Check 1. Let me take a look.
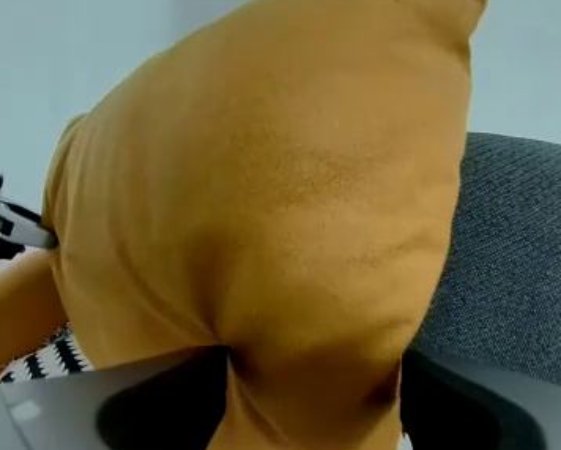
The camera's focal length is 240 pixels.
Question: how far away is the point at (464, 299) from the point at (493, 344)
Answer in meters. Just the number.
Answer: 0.048

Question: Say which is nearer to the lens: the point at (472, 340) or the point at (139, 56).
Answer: point at (472, 340)

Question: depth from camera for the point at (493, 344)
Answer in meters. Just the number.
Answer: 0.126

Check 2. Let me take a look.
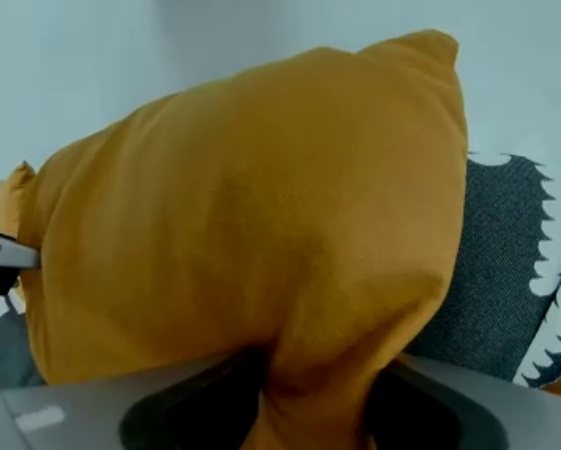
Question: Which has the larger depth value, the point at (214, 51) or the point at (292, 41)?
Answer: point at (214, 51)

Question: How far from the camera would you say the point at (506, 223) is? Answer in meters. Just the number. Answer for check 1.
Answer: 0.120

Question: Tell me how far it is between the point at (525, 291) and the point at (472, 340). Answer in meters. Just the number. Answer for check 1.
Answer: 0.056

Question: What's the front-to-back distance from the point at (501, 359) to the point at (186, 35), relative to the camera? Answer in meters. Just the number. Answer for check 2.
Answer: 0.103

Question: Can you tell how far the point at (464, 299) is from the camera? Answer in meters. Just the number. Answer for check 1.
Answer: 0.139

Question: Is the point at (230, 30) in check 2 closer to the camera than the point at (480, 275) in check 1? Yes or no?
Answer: No

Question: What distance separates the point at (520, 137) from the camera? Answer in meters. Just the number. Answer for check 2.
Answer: 0.156

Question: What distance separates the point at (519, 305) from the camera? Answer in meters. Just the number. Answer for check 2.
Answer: 0.142

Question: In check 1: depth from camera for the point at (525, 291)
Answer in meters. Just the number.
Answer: 0.111

